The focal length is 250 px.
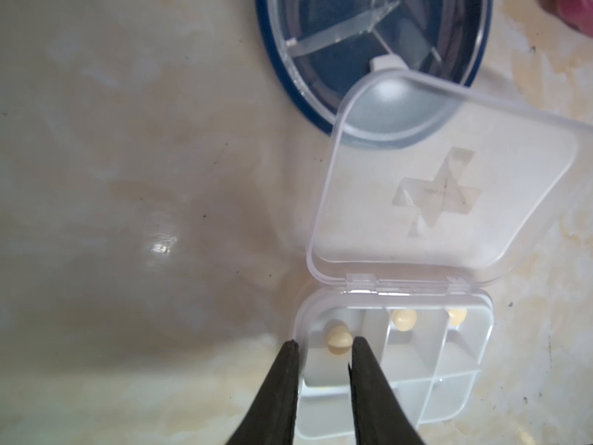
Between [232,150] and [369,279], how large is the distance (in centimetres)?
6.9

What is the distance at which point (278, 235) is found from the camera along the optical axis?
0.095m

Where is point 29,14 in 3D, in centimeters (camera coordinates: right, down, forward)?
(-6.6, -4.8, 6.7)

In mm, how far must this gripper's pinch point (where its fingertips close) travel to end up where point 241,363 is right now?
35

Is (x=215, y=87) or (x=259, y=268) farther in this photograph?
(x=259, y=268)

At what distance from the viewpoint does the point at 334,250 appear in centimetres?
9.9

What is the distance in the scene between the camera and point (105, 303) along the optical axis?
0.091m

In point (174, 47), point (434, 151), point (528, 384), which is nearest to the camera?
point (174, 47)

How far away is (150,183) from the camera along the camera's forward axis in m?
0.083

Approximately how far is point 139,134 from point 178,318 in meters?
0.061

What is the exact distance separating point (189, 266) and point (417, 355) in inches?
4.11

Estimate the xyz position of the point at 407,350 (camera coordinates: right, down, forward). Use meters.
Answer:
(0.052, 0.056, 0.112)

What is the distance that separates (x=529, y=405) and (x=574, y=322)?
6.4 centimetres

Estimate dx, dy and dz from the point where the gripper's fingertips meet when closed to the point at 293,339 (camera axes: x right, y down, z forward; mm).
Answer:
(-11, -5, 4)

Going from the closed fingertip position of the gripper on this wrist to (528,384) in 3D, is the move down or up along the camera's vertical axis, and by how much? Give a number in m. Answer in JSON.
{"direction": "down", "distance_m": 0.055}

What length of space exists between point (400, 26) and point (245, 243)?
8.5 cm

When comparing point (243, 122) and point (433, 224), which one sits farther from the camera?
point (433, 224)

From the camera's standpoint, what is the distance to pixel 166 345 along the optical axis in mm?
100

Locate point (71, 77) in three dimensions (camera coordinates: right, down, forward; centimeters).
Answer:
(-6.0, -3.7, 7.2)

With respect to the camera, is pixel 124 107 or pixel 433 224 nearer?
pixel 124 107

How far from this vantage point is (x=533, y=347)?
0.147 metres

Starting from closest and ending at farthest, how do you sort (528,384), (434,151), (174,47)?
(174,47) < (434,151) < (528,384)

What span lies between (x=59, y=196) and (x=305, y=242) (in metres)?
0.076

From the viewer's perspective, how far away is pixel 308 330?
3.73 inches

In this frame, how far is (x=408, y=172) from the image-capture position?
0.094 meters

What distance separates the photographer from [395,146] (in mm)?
88

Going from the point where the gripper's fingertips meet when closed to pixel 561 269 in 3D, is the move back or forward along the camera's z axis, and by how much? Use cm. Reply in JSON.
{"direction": "forward", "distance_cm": 3.6}
